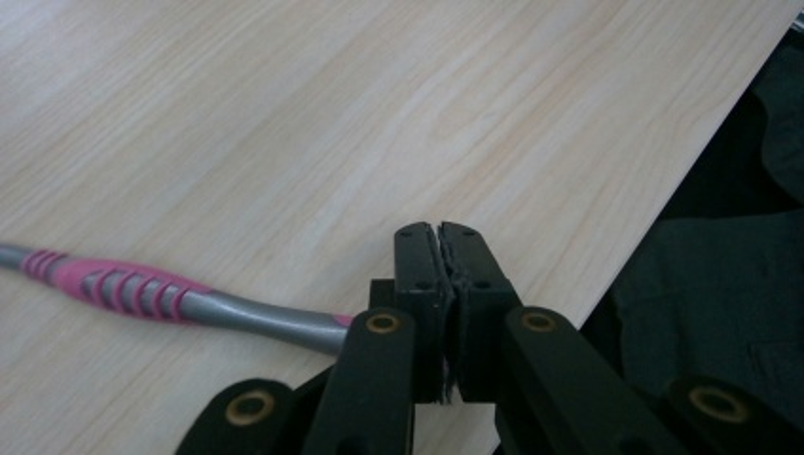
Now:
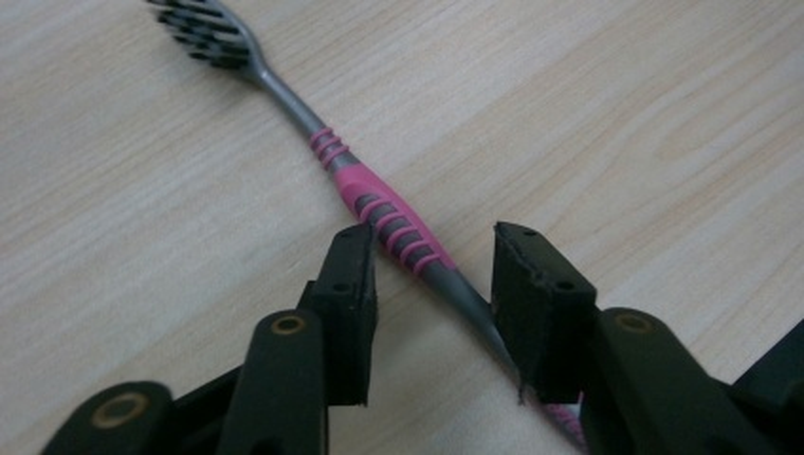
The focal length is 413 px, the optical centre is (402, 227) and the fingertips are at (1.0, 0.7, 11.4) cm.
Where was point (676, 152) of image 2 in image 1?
[451, 128]
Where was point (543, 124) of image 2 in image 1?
[308, 135]
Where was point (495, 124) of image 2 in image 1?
[258, 149]
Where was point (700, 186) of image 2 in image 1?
[484, 154]
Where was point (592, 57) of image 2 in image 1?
[349, 64]
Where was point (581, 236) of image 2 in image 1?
[365, 233]
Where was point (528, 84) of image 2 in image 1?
[287, 104]
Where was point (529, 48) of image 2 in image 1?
[284, 72]
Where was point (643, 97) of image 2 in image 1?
[408, 86]
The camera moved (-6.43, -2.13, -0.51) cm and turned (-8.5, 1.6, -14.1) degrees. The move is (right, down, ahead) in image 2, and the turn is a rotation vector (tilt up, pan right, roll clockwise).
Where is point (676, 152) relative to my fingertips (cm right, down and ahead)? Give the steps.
Same point in image 1: (451, 128)
Lens distortion: small
With the camera's turn undone = (451, 128) rotated by (8.5, -1.6, 14.1) degrees = (473, 76)
Disparity in x = 473 − 676 = -203 px
Pixels from centre = 473 − 402 = 71 px
Depth = (focal length × move right − pixels from centre × move ahead) / disparity = (413 × (-6.43) − 71 × (-0.51)) / (-203) = (-2655.59 − (-36.21)) / (-203) = -2619.38 / (-203) = 12.9 cm
Right of the camera = (x − centre x) × depth / focal length = (676 − 402) × 12.9 / 413 = 8.6 cm
Down from the camera = (y − centre y) × depth / focal length = (152 − 227) × 12.9 / 413 = -2.3 cm
Offset = (right, down, depth) − fingertips = (8.6, -2.3, 12.9) − (1.0, 0.7, 11.4) = (7.6, -3.0, 1.5) cm
Between the fingers? no
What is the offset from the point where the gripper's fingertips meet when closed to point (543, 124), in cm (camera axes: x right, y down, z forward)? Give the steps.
Same point in image 1: (308, 135)
Lens distortion: small
With the camera's turn undone = (308, 135) rotated by (8.5, -1.6, 14.1) degrees = (325, 45)
Disparity in x = 325 − 543 = -218 px
Pixels from centre = 325 − 402 = -77 px
Depth = (focal length × move right − pixels from centre × move ahead) / disparity = (413 × (-6.43) − (-77) × (-0.51)) / (-218) = (-2655.59 − 39.27) / (-218) = -2694.86 / (-218) = 12.4 cm
Right of the camera = (x − centre x) × depth / focal length = (543 − 402) × 12.4 / 413 = 4.2 cm
Down from the camera = (y − centre y) × depth / focal length = (124 − 227) × 12.4 / 413 = -3.1 cm
Offset = (right, down, depth) − fingertips = (4.2, -3.1, 12.4) − (1.0, 0.7, 11.4) = (3.2, -3.8, 1.0) cm
Between the fingers? no
